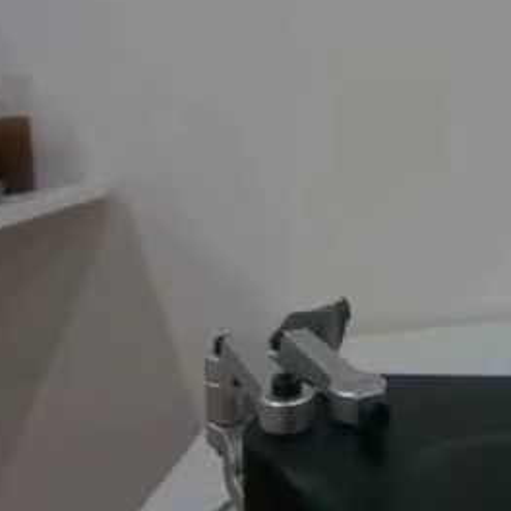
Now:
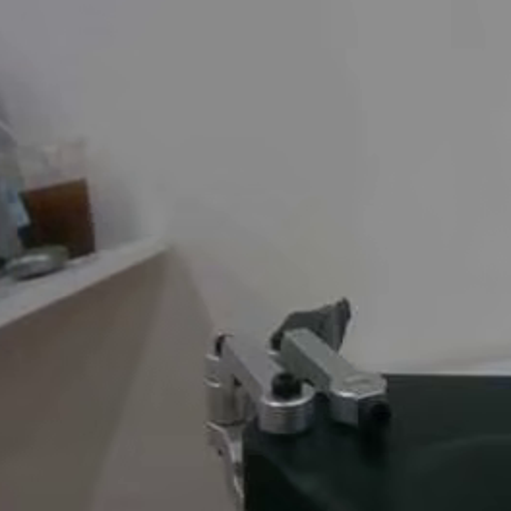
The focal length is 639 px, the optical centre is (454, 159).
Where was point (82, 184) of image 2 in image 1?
[25, 122]
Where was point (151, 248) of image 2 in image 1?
[92, 192]
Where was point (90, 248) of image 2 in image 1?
[28, 186]
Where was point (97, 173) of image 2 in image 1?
[41, 112]
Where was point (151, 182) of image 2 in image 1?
[97, 125]
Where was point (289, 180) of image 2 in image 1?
[237, 134]
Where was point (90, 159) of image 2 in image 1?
[34, 98]
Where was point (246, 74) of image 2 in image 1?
[201, 24]
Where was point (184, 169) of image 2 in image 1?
[132, 114]
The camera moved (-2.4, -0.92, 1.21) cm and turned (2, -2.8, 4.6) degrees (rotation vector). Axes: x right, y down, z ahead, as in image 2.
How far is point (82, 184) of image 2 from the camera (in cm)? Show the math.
Match in image 1: (25, 122)
Lens distortion: too large to triangulate
Estimated depth ~ 68.5 cm
